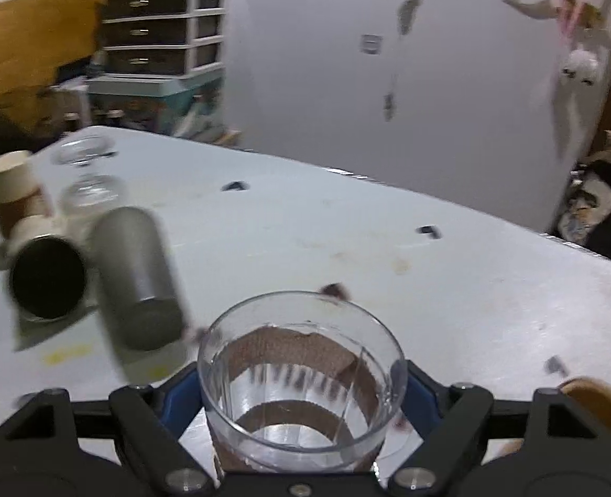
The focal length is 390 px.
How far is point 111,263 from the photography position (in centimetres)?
27.8

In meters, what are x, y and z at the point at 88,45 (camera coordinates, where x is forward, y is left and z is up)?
(1.127, 0.787, 0.756)

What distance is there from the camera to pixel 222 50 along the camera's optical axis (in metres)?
1.10

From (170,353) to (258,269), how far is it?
0.12 meters

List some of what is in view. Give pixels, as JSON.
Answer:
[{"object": "brown band", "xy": [301, 379]}]

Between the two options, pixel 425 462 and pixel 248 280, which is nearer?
pixel 425 462

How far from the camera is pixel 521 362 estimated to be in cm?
30.2

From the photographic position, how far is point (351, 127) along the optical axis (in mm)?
1114

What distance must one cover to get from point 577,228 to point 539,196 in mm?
153

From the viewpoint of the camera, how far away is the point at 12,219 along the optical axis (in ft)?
1.09

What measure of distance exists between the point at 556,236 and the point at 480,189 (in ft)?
1.00

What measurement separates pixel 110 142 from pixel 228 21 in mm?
689

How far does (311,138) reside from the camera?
3.851ft

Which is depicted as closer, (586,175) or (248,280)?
(248,280)

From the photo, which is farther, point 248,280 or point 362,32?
point 362,32

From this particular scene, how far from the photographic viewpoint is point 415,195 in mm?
521

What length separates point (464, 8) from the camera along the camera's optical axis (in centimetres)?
80.4

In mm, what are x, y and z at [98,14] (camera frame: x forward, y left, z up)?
(1104, 760, 880)
